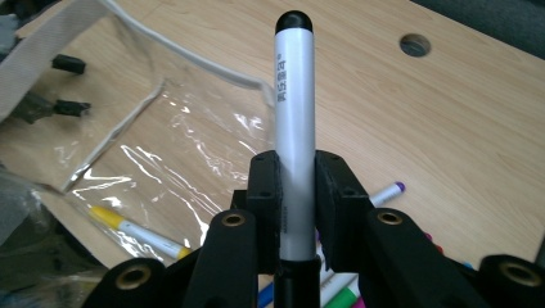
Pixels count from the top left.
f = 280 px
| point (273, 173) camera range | 0.09 metres |
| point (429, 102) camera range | 0.40 metres |
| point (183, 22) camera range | 0.47 metres |
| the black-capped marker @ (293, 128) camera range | 0.10 metres |
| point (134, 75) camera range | 0.43 metres |
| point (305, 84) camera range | 0.11 metres |
